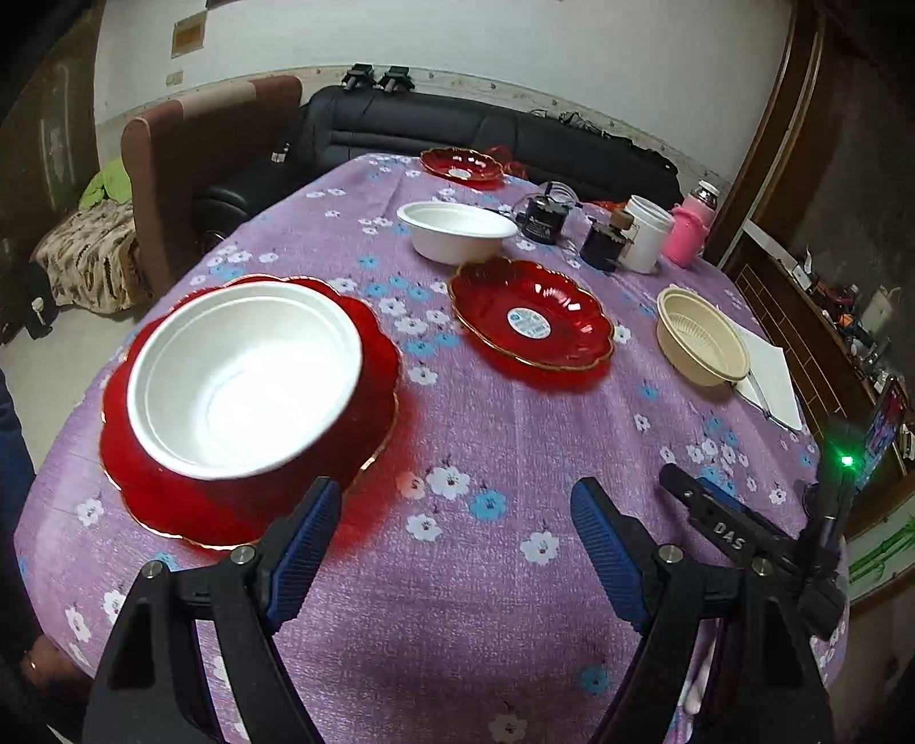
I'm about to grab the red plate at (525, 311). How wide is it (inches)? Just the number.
6.4
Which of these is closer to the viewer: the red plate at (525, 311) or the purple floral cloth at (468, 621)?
purple floral cloth
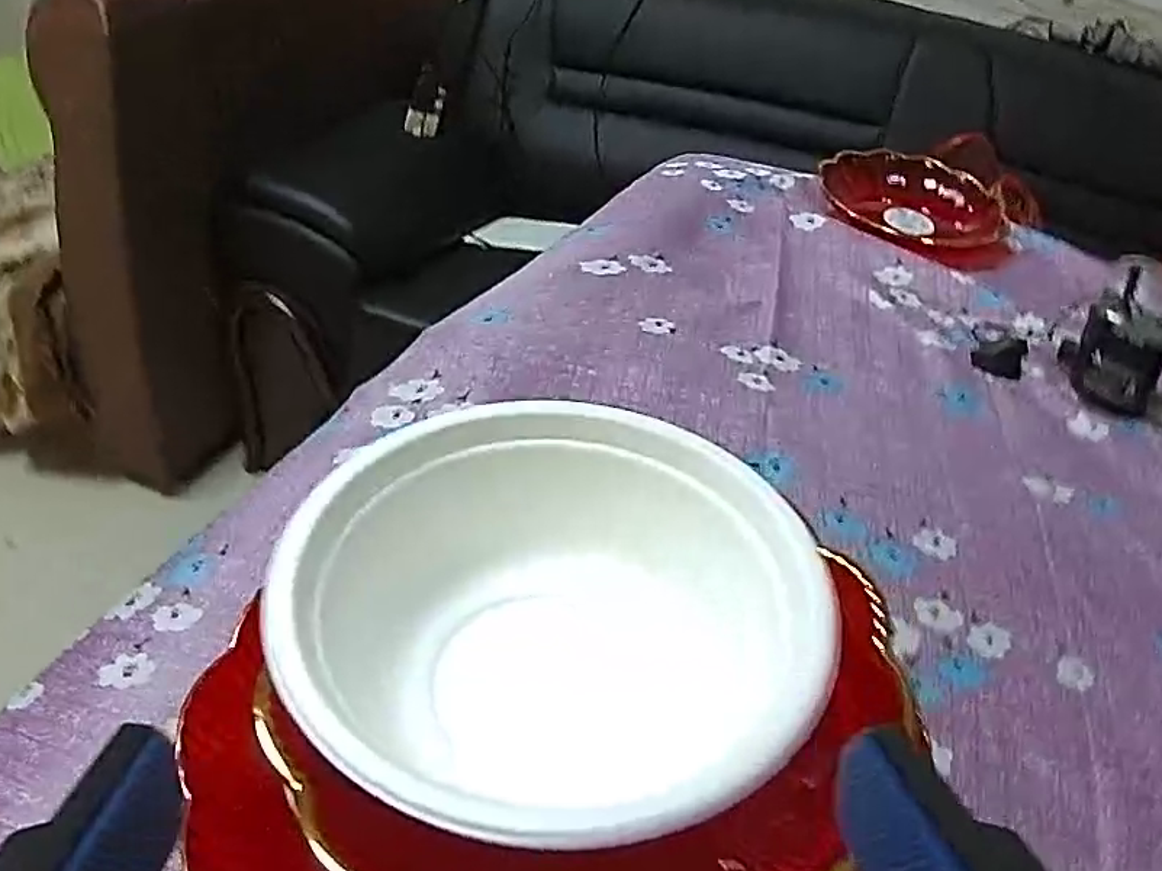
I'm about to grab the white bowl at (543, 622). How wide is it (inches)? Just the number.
5.2
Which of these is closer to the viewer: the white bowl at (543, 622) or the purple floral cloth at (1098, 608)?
white bowl
